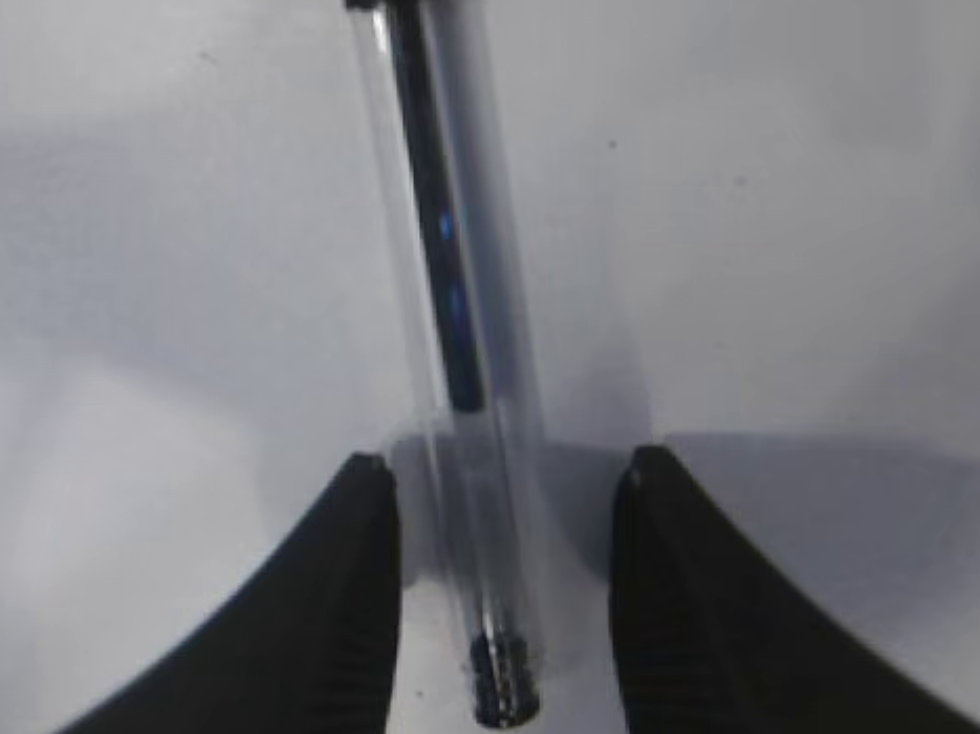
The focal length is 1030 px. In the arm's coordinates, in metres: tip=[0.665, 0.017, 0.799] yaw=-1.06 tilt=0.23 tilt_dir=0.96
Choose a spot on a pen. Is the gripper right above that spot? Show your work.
Pen: at (441, 252)
Going straight down, the gripper lands at: (500, 479)
Error right in the picture ≈ -0.007 m
Error up in the picture ≈ 0.027 m
Picture right, in the arm's axes = (cos(yaw), sin(yaw)) = (cos(-1.06), sin(-1.06)) = (0.489, -0.872)
Picture up, in the arm's axes = (-sin(yaw), cos(yaw)) = (0.872, 0.489)
Move = error right · picture right + error up · picture up = -0.007 · (0.489, -0.872) + 0.027 · (0.872, 0.489) = (0.020, 0.019) m
Target = tip + move = (0.665, 0.017) + (0.020, 0.019) = (0.685, 0.036) m
Distance to move = √(0.020² + 0.019²) = 0.028 m
Lined up (within 0.02 m)? 0.028 ≥ 0.02, so no
